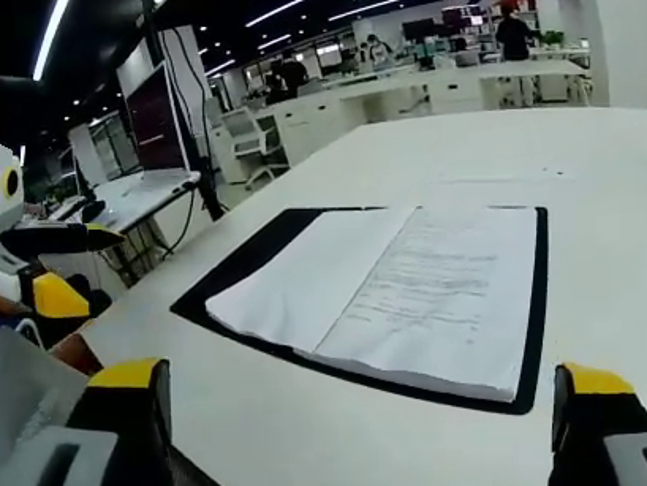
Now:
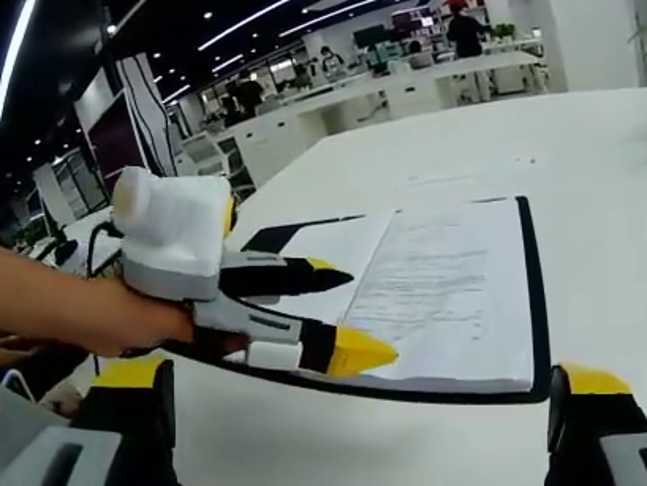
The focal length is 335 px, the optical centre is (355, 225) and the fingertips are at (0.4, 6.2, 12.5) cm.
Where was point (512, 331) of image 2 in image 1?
[506, 340]
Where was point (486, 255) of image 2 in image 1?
[495, 261]
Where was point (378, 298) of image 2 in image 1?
[384, 289]
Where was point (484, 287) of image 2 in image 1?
[487, 292]
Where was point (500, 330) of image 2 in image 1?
[495, 336]
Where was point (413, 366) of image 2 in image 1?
[407, 360]
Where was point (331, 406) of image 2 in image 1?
[329, 389]
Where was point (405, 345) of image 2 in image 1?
[402, 339]
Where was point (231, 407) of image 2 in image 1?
[233, 377]
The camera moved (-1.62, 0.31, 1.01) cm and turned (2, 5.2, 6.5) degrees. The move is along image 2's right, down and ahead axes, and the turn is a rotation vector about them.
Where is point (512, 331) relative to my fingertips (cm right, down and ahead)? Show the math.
In image 1: (506, 340)
Lens distortion: significant, but it mostly cancels in the depth
Corrected for the turn = (506, 340) rotated by (-2, -5.2, -6.5) degrees = (484, 333)
Parallax in x = 484 - 512 = -28 px
Pixels from centre = 484 - 355 = 129 px
Depth = (focal length * move right - pixels from centre * move ahead) / parallax = (335 * (-1.62) - 129 * 1.01) / (-28) = (-542.7 - 130.29) / (-28) = -672.99 / (-28) = 24.0 cm
Right of the camera: about 12.7 cm
Down from the camera: about 8.6 cm
Offset = (right, down, depth) - fingertips = (12.7, 8.6, 24.0) - (0.4, 6.2, 12.5) = (12.3, 2.4, 11.5) cm
Between the fingers? no
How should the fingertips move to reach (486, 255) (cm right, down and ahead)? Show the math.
In image 1: (495, 261)
Lens distortion: too large to triangulate
Depth by eye: about 34.3 cm
Right of the camera: about 14.2 cm
Down from the camera: about 3.3 cm
Offset = (right, down, depth) - fingertips = (14.2, 3.3, 34.3) - (0.4, 6.2, 12.5) = (13.8, -2.9, 21.8) cm
Between the fingers? no
